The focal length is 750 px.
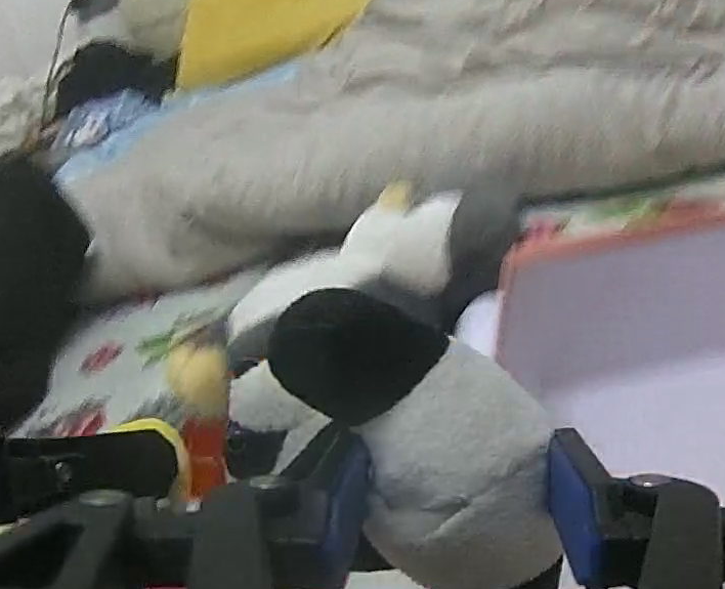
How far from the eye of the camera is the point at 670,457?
0.455 meters

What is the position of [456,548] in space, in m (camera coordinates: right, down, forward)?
(0.016, 0.046, 0.132)

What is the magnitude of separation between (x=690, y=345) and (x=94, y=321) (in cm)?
70.4

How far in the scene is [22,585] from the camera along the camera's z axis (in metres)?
0.078

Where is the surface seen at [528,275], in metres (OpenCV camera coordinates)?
(0.113, -0.013, 0.510)

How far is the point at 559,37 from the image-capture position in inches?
37.39

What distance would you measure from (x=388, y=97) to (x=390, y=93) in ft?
0.046

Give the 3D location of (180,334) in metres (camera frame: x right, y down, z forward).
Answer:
(-0.198, 0.044, 0.810)

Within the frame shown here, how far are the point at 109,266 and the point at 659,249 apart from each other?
0.682 meters

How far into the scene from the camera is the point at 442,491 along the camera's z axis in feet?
0.429

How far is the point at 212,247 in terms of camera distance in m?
0.880

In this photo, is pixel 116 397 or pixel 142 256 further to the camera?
pixel 142 256

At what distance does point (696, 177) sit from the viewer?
716mm

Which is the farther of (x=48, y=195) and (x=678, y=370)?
(x=48, y=195)

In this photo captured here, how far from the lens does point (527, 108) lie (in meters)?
0.766

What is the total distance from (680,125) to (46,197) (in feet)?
2.329

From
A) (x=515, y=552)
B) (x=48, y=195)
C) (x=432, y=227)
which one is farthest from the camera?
(x=48, y=195)

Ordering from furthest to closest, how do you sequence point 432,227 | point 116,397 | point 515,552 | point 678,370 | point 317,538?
1. point 116,397
2. point 432,227
3. point 678,370
4. point 515,552
5. point 317,538

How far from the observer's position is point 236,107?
137.8 cm

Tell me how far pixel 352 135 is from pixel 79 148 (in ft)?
3.821

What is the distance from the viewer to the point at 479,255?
1.943 feet

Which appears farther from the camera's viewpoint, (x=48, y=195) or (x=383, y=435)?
(x=48, y=195)

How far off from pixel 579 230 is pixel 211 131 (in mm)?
721
